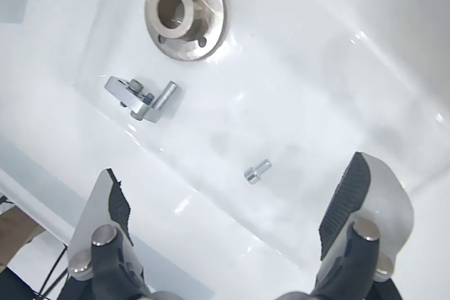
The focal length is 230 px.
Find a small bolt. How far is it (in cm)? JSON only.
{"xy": [252, 175], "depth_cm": 19.4}
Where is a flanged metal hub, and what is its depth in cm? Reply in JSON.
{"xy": [183, 7], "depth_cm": 15.4}
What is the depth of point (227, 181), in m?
0.207
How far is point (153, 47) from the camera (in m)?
0.176
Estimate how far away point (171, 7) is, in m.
0.152
